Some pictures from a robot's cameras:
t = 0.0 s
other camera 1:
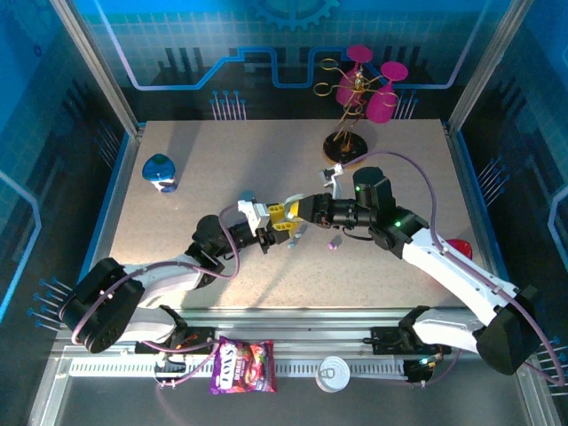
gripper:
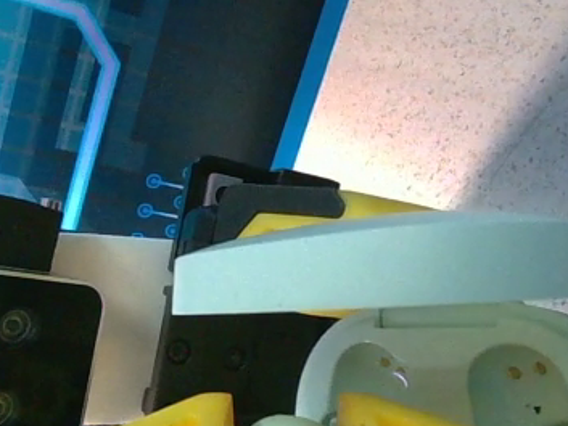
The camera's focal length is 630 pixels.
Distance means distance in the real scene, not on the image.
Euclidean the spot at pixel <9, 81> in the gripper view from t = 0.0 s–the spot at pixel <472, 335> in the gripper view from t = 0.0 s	64 cm
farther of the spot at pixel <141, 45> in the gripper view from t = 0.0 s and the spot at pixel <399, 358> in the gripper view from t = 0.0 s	the spot at pixel <141, 45> in the gripper view from t = 0.0 s
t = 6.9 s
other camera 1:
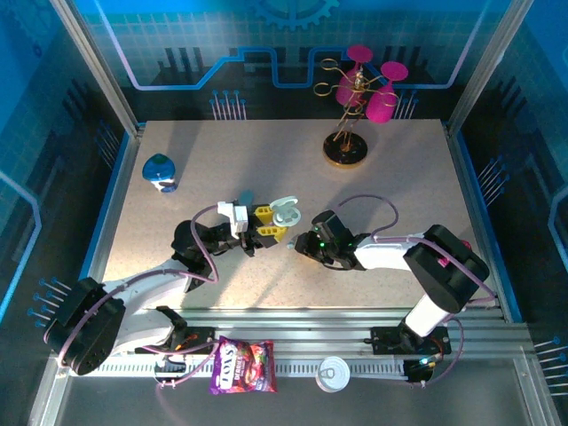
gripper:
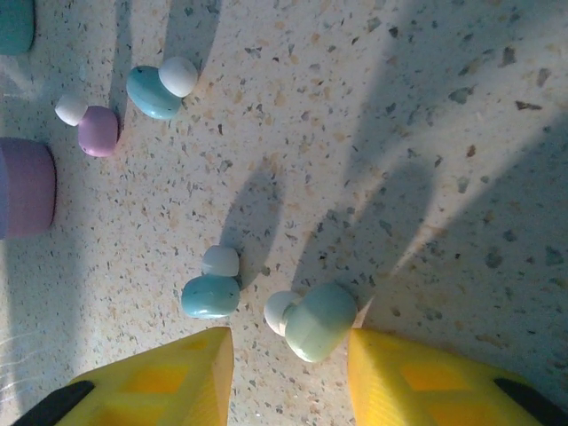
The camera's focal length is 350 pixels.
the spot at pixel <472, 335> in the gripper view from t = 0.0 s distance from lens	9 cm
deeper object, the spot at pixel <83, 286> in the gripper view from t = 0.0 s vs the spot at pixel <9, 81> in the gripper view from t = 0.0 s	the spot at pixel <9, 81> in the gripper view from t = 0.0 s
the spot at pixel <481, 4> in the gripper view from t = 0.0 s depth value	48 cm
